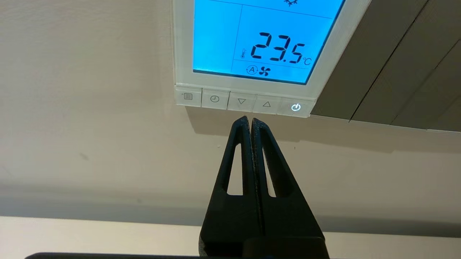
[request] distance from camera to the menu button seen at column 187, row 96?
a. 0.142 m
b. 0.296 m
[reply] a. 0.142 m
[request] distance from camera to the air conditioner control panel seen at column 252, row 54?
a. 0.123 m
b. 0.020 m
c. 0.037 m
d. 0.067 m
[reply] a. 0.123 m
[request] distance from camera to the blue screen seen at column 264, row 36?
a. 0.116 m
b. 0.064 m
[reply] a. 0.116 m
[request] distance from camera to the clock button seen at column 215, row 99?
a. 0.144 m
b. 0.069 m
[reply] a. 0.144 m
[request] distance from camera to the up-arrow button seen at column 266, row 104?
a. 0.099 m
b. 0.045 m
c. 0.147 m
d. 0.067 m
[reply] c. 0.147 m
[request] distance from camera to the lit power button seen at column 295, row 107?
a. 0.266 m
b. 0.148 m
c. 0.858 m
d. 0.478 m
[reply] b. 0.148 m
